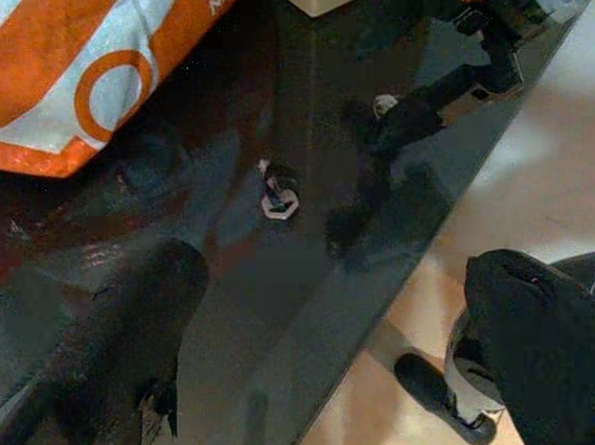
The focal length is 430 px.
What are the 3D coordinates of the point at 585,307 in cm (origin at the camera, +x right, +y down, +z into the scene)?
(4.9, 1.4, 7.2)

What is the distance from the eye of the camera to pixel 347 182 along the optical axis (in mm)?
277

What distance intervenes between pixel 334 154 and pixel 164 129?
0.119m

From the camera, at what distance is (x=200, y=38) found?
1.061ft

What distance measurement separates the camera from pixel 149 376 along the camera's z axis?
73 mm

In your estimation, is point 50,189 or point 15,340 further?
point 50,189

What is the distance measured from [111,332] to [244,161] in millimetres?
229

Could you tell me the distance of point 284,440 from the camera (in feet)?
0.689

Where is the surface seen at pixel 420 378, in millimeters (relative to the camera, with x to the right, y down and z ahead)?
(225, 286, 773)

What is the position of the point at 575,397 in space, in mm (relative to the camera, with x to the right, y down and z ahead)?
(43, 27, 66)

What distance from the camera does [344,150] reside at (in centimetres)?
28.8

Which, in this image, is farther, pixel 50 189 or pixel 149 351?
pixel 50 189

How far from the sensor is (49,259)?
255mm

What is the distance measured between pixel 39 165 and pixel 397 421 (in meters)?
0.713

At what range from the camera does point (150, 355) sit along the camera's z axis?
0.073 metres

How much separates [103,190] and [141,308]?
0.758 ft

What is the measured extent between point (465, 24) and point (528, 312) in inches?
6.24

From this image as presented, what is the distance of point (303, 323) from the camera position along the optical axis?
23.7 cm

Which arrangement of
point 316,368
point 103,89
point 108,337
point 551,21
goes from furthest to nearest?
1. point 103,89
2. point 316,368
3. point 551,21
4. point 108,337

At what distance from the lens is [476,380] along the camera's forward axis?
1.524ft

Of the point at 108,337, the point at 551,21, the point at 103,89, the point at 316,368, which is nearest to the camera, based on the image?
the point at 108,337

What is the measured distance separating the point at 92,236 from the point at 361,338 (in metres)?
0.174
